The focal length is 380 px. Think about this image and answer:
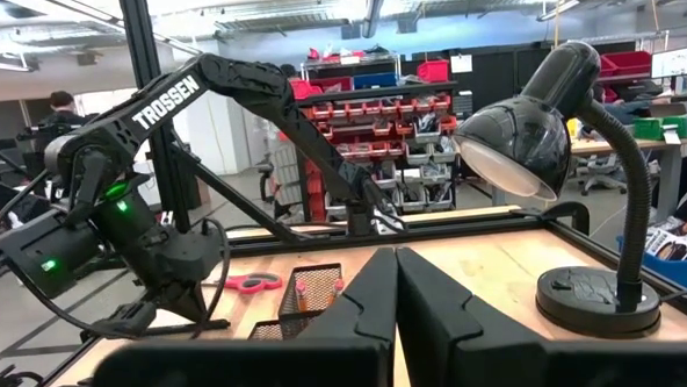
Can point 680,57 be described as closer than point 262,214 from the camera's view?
No

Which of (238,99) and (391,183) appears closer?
(238,99)

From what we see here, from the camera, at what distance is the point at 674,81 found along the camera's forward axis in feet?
11.35

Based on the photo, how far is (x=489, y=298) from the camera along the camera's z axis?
0.50m

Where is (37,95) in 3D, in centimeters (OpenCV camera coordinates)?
(-357.5, -113.9, 448.7)

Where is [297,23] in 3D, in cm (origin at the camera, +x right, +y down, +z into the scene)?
(-56.8, -210.9, 470.9)

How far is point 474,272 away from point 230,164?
4570mm

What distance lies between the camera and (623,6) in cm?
435.8

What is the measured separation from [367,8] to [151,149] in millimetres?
4360

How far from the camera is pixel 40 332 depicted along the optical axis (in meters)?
2.16

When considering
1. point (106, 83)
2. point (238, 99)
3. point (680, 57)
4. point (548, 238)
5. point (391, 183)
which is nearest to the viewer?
point (238, 99)

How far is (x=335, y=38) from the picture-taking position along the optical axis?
480.9cm

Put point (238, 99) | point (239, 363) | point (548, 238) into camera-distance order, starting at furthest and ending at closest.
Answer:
point (548, 238) > point (238, 99) > point (239, 363)

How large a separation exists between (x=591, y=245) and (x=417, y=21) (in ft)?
15.23

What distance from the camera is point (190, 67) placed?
1.576 feet

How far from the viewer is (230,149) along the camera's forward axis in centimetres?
480.4

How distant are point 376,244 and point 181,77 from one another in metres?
0.45

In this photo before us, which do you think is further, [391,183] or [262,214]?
[391,183]

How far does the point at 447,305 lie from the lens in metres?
0.07

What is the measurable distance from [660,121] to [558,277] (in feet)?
7.71

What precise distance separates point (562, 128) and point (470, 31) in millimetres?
4840

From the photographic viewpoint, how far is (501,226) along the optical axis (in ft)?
2.42

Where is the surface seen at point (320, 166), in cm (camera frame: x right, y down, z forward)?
(-4.0, -4.7, 67.3)
